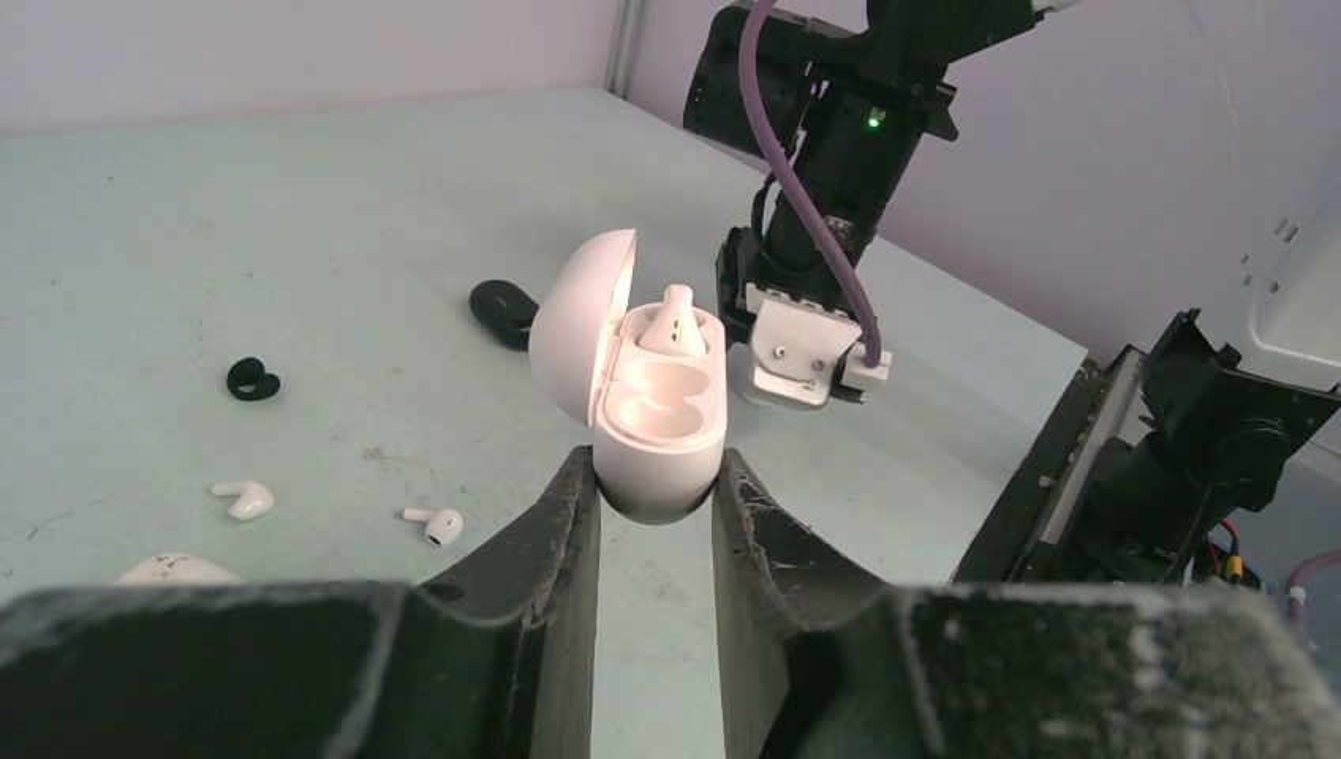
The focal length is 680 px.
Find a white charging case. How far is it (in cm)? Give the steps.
Pixel: (644, 396)
Opposite edges: (573, 255), (708, 489)
Apparent size = sqrt((708 - 573)^2 + (489 - 255)^2) = 270 px
Physical size: about 5.1 cm
Distance = focal length * physical size / apparent size = 680 * 5.1 / 270 = 12.8 cm
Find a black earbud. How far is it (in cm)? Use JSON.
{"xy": [253, 386], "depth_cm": 37.3}
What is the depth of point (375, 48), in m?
0.70
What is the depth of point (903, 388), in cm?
54.3
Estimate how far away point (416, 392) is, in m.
0.41
